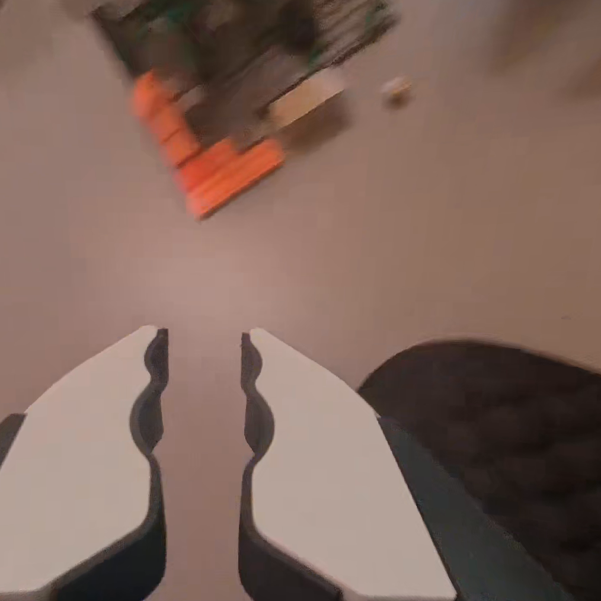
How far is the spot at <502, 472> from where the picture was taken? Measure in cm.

roughly 16.8 cm

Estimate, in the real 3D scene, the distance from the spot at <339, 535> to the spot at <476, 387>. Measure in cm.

roughly 12.3 cm

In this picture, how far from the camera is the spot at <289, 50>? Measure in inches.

roughly 10.6 in

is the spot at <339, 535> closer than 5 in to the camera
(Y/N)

Y

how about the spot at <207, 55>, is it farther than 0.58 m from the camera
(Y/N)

N

